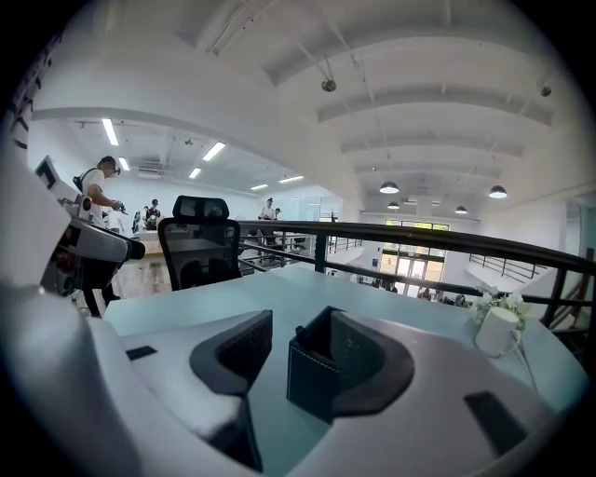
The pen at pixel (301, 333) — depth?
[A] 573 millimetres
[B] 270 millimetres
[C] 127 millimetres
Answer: C
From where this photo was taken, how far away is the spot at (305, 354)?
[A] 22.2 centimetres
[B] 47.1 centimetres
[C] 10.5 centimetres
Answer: C
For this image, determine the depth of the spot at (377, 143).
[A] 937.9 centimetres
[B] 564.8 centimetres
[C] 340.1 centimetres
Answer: C
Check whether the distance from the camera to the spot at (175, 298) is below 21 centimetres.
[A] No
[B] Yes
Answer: A
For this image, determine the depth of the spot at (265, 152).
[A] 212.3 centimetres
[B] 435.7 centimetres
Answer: A
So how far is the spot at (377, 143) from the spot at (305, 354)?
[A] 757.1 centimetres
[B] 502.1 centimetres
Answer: B
